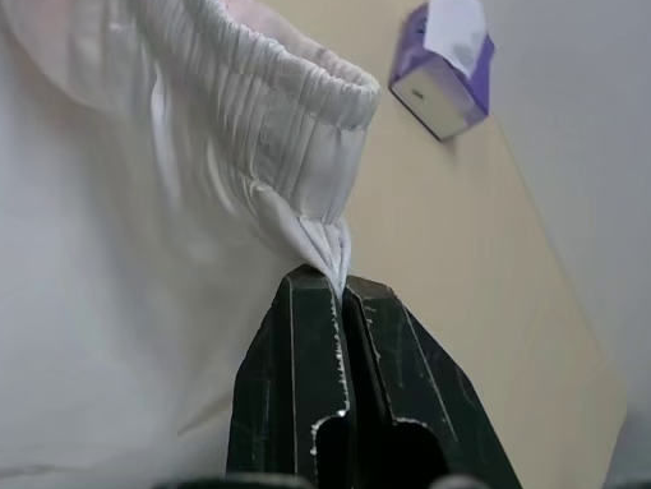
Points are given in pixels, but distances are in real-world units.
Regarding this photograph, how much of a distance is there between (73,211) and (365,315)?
0.183 m

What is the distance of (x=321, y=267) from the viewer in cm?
8.2

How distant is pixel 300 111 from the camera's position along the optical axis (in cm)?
8.6

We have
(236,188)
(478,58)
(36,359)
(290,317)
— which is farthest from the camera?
(478,58)

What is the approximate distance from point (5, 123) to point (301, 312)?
0.200 m

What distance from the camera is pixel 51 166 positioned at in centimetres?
21.1

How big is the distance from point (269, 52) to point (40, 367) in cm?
17.5

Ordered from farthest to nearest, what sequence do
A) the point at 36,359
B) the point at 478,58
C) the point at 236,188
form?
1. the point at 478,58
2. the point at 36,359
3. the point at 236,188

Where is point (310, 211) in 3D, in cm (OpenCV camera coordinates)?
(-0.3, -0.6, 8.9)

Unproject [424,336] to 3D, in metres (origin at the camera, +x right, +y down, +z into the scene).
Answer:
(0.014, 0.013, 0.071)

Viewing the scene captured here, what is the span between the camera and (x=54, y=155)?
21.1 centimetres

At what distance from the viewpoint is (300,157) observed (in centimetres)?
8.7

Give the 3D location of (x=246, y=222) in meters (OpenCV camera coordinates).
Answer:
(-0.015, -0.004, 0.097)

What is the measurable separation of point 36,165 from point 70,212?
0.081 feet

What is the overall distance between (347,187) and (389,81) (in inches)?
17.71

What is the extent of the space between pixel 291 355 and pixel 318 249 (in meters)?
0.024

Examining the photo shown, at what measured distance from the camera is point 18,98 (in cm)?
21.0

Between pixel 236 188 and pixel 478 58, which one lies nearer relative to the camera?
pixel 236 188

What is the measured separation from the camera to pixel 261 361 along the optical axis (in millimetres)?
66

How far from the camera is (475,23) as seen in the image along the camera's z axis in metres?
0.525

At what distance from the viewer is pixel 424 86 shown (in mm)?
503

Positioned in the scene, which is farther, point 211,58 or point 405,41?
point 405,41
